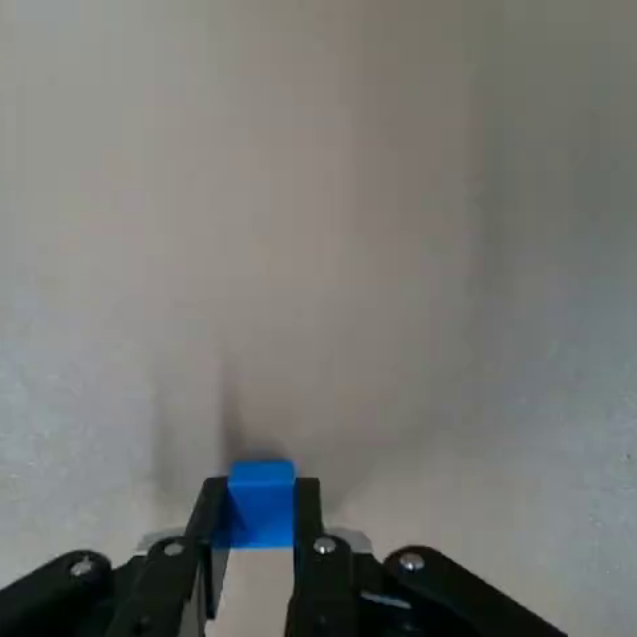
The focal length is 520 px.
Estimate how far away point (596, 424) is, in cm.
17.1
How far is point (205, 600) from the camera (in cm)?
11.6
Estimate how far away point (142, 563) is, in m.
0.109
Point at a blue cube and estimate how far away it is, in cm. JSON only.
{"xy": [262, 493], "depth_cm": 14.0}
